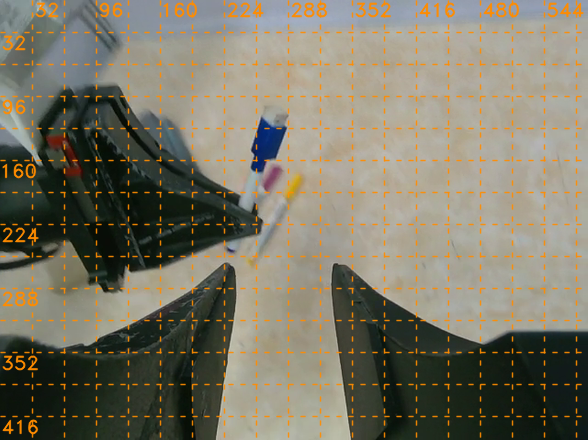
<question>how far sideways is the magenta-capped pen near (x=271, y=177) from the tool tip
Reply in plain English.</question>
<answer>0.027 meters to the left or so.</answer>
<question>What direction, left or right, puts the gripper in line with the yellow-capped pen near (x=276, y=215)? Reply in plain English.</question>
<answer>Left, I think.</answer>
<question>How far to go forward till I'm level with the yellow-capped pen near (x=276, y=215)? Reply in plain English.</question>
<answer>I'd say 0.235 meters.</answer>
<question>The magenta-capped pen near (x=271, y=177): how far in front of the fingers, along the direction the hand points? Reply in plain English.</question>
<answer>Close to 0.295 meters.</answer>
